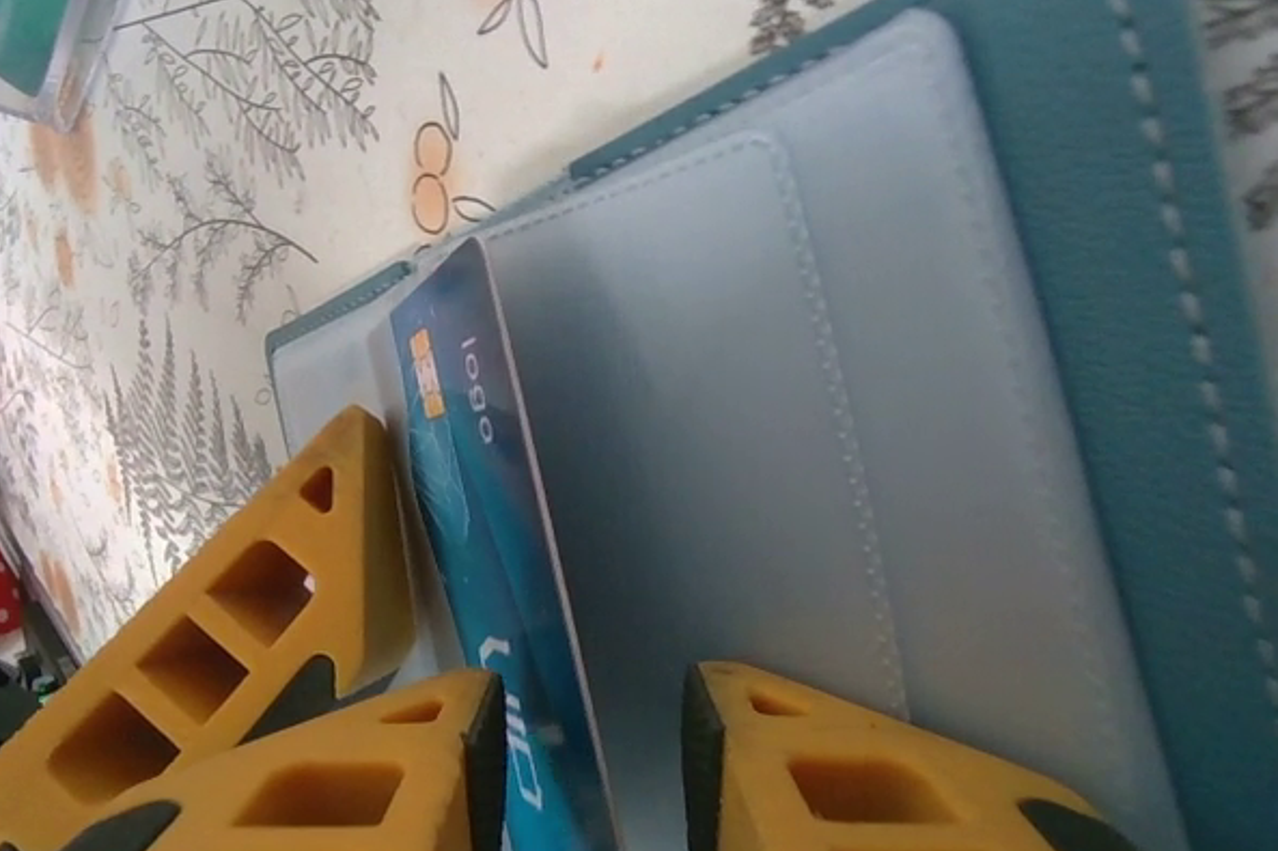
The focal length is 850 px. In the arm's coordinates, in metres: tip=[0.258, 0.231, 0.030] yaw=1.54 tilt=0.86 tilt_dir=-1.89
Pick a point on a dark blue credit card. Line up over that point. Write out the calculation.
Dark blue credit card: at (479, 533)
Spot straight below the gripper: (596, 708)
Error right in the image ≈ -0.016 m
Error up in the image ≈ 0.018 m
Image right, in the arm's axes = (cos(yaw), sin(yaw)) = (cos(1.54), sin(1.54)) = (0.031, 1.000)
Image up, in the arm's axes = (-sin(yaw), cos(yaw)) = (-1.000, 0.031)
Move = error right × image right + error up × image up = -0.016 × (0.031, 1.000) + 0.018 × (-1.000, 0.031) = (-0.018, -0.015) m
Goal = tip + move = (0.258, 0.231) + (-0.018, -0.015) = (0.240, 0.216) m
Distance to move = √((-0.018)² + (-0.015)²) = 0.023 m
Lined up before moving (within 0.02 m)? 0.023 ≥ 0.02, so no
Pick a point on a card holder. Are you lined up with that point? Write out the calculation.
Card holder: at (1020, 317)
Spot straight below the gripper: (596, 708)
Error right in the image ≈ 0.036 m
Error up in the image ≈ 0.046 m
Image right, in the arm's axes = (cos(yaw), sin(yaw)) = (cos(1.54), sin(1.54)) = (0.031, 1.000)
Image up, in the arm's axes = (-sin(yaw), cos(yaw)) = (-1.000, 0.031)
Move = error right × image right + error up × image up = 0.036 × (0.031, 1.000) + 0.046 × (-1.000, 0.031) = (-0.045, 0.037) m
Goal = tip + move = (0.258, 0.231) + (-0.045, 0.037) = (0.213, 0.268) m
Distance to move = √((-0.045)² + 0.037²) = 0.058 m
Lined up (within 0.02 m)? 0.058 ≥ 0.02, so no
